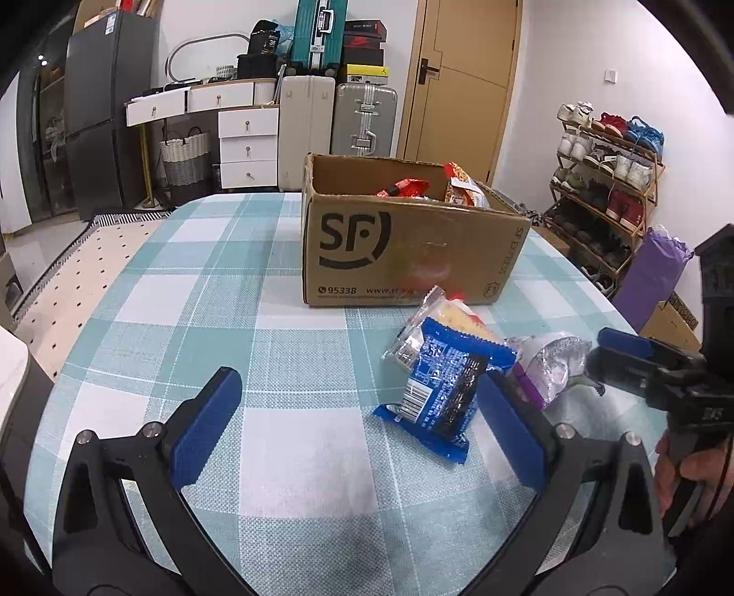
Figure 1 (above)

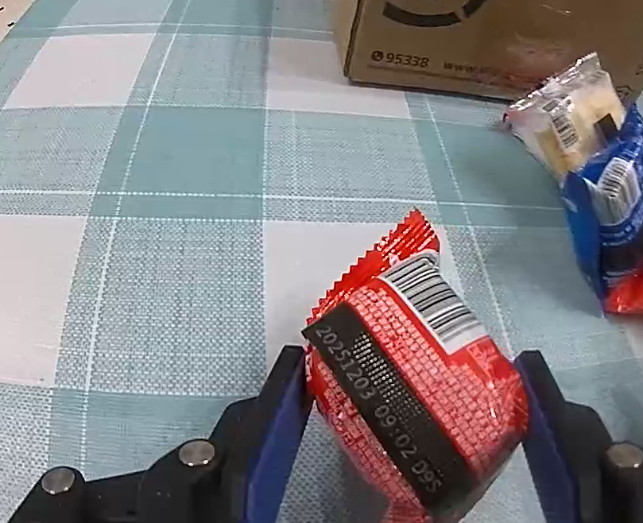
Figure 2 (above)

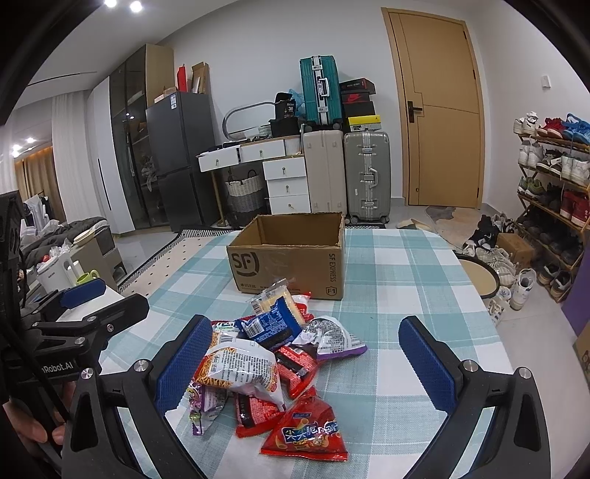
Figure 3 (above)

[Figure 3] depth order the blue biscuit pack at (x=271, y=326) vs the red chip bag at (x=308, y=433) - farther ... the blue biscuit pack
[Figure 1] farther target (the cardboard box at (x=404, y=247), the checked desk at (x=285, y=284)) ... the checked desk
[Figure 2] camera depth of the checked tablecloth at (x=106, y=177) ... 20.8 cm
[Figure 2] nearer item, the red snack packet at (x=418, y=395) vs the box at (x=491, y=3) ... the red snack packet
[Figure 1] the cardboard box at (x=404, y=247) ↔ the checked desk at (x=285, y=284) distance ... 12.6 cm
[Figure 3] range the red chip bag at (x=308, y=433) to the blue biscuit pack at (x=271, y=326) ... 14.7 cm
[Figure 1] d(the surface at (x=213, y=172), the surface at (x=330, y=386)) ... 183.7 cm
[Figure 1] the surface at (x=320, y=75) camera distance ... 127.2 cm
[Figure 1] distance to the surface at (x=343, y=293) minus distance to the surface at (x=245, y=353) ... 4.3 cm
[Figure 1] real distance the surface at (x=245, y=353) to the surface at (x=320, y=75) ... 166.1 cm
